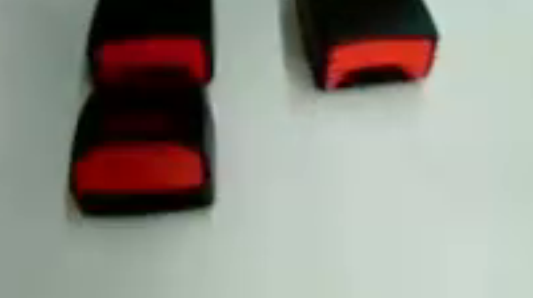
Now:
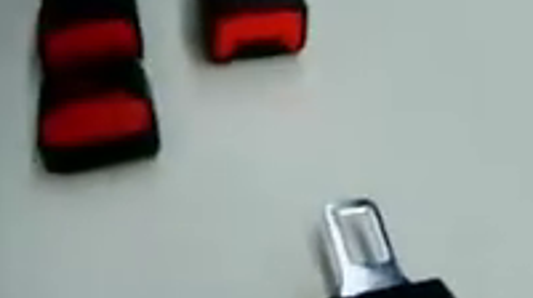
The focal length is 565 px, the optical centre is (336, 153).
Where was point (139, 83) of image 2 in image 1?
[201, 121]
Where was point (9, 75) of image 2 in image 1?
[62, 77]
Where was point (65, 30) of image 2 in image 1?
[120, 42]
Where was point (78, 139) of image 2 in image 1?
[115, 189]
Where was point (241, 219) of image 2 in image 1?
out of view
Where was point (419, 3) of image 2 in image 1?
out of view
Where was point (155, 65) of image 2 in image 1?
[231, 85]
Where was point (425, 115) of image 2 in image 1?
out of view
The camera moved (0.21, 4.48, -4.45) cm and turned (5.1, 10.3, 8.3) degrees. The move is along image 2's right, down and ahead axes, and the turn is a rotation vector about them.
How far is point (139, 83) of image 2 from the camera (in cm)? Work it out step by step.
Same point in image 1: (201, 121)
Lens distortion: too large to triangulate
Estimated depth ≈ 22.1 cm
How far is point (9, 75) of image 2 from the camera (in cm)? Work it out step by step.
Same point in image 1: (62, 77)
Lens distortion: too large to triangulate
Estimated depth ≈ 24.8 cm
